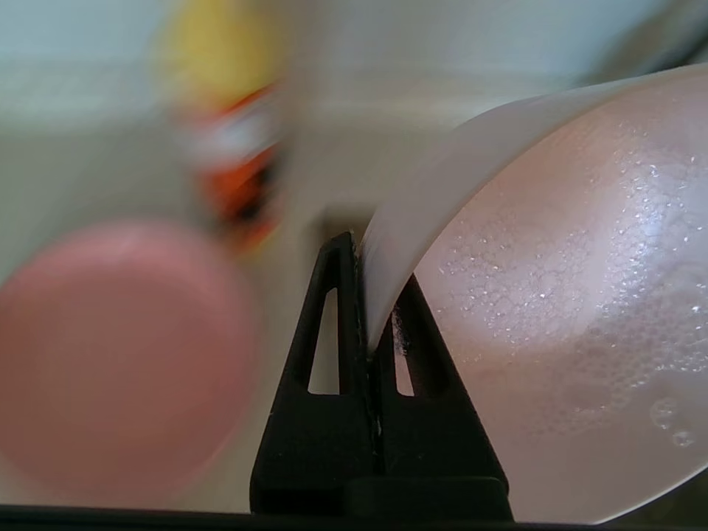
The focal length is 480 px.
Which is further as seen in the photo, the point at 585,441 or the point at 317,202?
the point at 317,202

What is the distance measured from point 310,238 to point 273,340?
0.302 feet

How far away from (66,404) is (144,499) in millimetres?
90

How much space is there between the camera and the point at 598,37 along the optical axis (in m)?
0.454

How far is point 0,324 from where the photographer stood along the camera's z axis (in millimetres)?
330

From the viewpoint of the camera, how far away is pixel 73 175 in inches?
15.86

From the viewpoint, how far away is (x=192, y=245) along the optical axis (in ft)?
1.236

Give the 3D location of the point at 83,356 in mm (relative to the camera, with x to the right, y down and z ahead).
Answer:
(-202, 68, 338)

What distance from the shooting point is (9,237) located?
370mm

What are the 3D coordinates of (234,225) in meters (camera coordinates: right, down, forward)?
(-0.088, -0.030, 0.348)

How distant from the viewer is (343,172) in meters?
0.428

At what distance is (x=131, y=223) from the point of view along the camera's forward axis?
1.273ft

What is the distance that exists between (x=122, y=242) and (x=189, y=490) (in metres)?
0.193

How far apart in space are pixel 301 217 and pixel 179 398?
17.4cm

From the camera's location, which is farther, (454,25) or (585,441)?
(454,25)

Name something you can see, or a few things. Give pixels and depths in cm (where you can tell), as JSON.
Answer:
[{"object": "pale pink bowl", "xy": [608, 294]}, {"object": "salmon-pink plate", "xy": [108, 355], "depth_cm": 34.2}]

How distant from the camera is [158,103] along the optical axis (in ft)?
1.420
